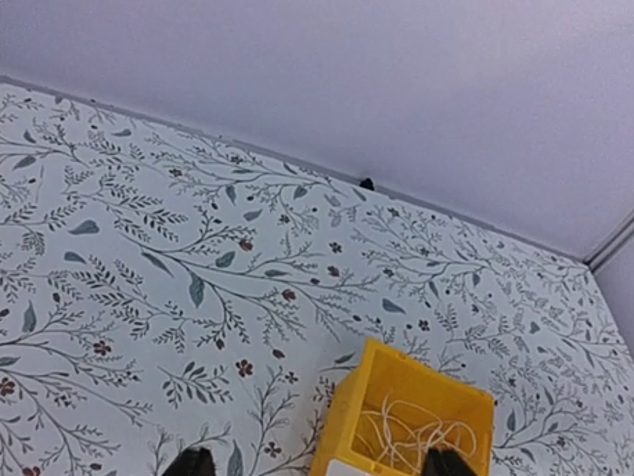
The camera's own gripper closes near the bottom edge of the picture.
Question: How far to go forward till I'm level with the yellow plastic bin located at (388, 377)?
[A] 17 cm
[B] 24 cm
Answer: B

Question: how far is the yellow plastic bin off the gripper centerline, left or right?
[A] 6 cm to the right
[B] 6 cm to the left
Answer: A

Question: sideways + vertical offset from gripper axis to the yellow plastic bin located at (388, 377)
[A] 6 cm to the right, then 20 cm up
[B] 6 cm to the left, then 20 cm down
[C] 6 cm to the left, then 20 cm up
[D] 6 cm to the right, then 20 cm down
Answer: D

